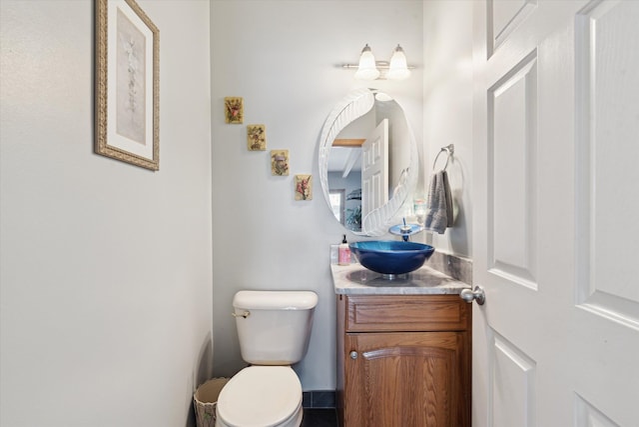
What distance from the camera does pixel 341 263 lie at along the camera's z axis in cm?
180

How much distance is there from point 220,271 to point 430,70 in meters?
1.75

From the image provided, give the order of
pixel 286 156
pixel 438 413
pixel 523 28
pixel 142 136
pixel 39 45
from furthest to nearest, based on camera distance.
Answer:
pixel 286 156
pixel 438 413
pixel 142 136
pixel 523 28
pixel 39 45

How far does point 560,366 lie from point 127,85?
139cm

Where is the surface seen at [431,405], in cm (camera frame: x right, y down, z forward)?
(47, 80, 125)

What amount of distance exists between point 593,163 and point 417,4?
1.78 m

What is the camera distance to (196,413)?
150cm

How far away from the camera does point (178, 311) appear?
1.35 m

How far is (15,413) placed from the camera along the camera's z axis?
60cm

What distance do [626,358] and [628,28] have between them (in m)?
0.55

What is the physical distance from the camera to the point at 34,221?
0.64 m

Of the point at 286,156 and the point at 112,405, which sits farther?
the point at 286,156

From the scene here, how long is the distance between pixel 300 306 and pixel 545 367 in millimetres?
1126

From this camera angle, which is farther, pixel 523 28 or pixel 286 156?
pixel 286 156

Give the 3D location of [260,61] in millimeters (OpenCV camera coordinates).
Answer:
(-366, -936, 1859)

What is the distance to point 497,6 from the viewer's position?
0.90 metres

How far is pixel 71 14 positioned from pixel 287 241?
1371 millimetres

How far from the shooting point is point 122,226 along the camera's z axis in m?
0.94

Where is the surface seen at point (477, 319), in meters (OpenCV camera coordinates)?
(0.55, 0.37, 1.05)

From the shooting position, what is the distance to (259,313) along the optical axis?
1.62 meters

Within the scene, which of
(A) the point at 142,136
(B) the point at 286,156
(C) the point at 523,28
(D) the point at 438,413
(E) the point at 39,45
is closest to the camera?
(E) the point at 39,45

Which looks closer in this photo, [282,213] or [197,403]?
[197,403]

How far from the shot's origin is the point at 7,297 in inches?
23.0
